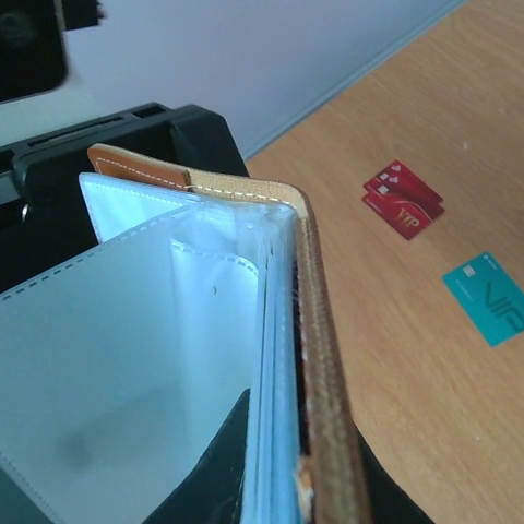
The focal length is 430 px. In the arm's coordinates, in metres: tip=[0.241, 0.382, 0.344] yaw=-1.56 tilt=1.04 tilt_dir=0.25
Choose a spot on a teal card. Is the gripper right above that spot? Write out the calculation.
Teal card: pixel (490, 297)
Spot straight below the gripper: (435, 486)
Error right in the picture ≈ 0.078 m
Error up in the picture ≈ 0.158 m
Picture right, in the arm's axes = (cos(yaw), sin(yaw)) = (cos(-1.56), sin(-1.56)) = (0.011, -1.000)
Picture up, in the arm's axes = (-sin(yaw), cos(yaw)) = (1.000, 0.011)
Move = error right × picture right + error up × picture up = 0.078 × (0.011, -1.000) + 0.158 × (1.000, 0.011) = (0.159, -0.076) m
New position = tip + move = (0.241, 0.382) + (0.159, -0.076) = (0.400, 0.306) m
Distance to move = √(0.159² + (-0.076)²) = 0.176 m
Lined up (within 0.02 m)? 0.176 ≥ 0.02, so no
